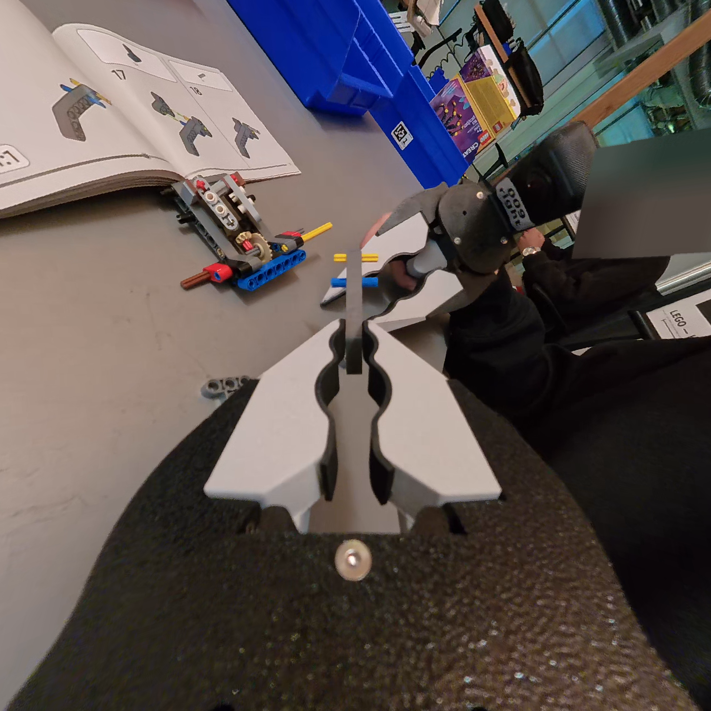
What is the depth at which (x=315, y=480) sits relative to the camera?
6.9 cm

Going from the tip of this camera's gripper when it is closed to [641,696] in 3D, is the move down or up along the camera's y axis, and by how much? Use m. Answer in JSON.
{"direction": "down", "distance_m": 0.058}

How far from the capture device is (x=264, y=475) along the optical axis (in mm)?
68

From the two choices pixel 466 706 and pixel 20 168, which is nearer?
pixel 466 706

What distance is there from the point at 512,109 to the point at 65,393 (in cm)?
77.5

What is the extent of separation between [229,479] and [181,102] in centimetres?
27.0

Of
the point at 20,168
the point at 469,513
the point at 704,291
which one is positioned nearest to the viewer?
the point at 469,513

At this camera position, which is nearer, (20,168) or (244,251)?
(20,168)

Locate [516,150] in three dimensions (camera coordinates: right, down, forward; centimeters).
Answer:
(246.5, -314.2, 458.1)

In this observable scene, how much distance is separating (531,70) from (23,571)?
309.1 cm

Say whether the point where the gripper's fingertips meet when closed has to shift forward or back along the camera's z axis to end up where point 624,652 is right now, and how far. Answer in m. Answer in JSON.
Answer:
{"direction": "back", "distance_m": 0.109}

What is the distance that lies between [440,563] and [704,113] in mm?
6037

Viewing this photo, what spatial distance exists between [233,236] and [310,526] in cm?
17.4

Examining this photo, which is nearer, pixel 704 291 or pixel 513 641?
pixel 513 641

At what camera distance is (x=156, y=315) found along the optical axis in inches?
5.75

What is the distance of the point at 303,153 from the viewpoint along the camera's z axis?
0.310 metres

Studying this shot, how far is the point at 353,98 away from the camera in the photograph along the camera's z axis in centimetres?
38.1

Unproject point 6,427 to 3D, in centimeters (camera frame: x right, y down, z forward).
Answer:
(-11.6, 2.4, 9.9)

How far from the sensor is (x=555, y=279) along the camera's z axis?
1.146 meters

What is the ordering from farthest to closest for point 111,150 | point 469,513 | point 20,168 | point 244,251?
point 244,251 → point 111,150 → point 20,168 → point 469,513

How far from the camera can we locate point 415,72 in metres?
0.695

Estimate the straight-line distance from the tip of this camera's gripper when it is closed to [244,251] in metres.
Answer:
0.095

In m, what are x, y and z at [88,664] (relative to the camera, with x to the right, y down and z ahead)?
(-0.037, 0.043, 0.042)

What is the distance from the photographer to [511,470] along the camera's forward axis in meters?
0.069

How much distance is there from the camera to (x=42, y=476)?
100 millimetres

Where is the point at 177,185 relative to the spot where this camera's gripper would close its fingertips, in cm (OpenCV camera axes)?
(-10.0, -8.1, 1.4)

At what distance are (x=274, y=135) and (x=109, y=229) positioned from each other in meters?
0.209
